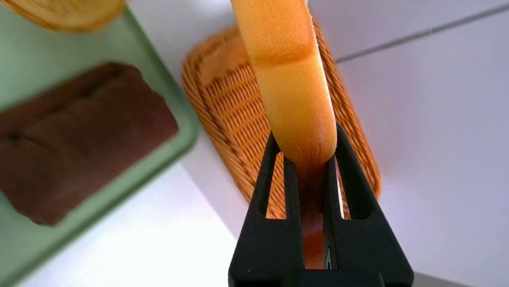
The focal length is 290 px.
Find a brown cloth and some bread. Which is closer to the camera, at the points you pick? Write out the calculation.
Brown cloth: at (71, 137), depth ≈ 20.2 cm
Bread: at (288, 96), depth ≈ 8.9 cm
Compare the depths: 8.9 < 20.2
Answer: bread
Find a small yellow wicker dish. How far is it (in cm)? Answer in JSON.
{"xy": [71, 4], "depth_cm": 24.1}
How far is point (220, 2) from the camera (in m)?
0.372
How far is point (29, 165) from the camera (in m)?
0.188
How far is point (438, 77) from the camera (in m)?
0.326
